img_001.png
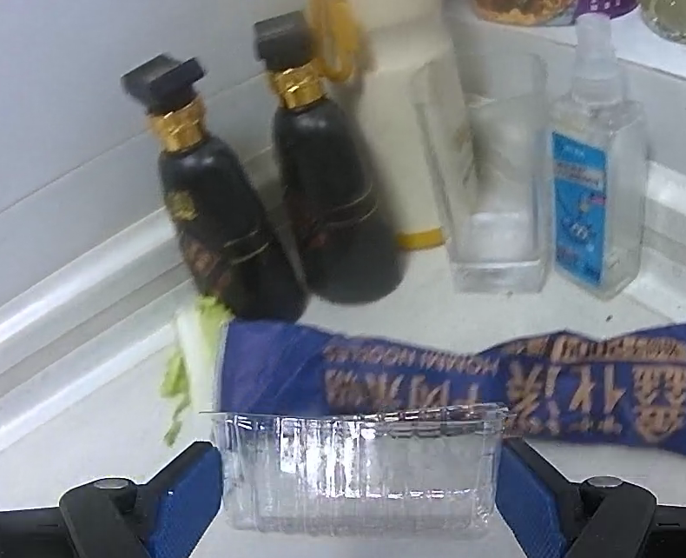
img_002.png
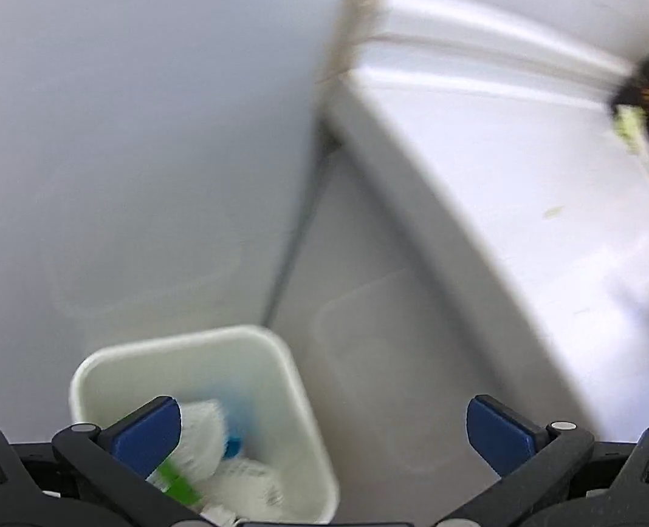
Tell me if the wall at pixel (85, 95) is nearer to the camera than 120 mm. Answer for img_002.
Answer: no
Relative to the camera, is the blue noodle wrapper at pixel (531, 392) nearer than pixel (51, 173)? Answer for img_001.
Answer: yes
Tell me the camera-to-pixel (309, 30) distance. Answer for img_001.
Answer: 284 mm.
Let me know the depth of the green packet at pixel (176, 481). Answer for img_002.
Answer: I'd say 413 mm.
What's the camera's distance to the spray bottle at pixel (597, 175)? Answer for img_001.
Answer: Around 271 mm.
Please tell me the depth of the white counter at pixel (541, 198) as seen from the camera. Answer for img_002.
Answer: Depth: 246 mm.
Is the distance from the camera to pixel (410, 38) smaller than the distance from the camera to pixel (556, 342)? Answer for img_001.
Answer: no
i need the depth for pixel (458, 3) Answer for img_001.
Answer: Roughly 370 mm from the viewpoint.
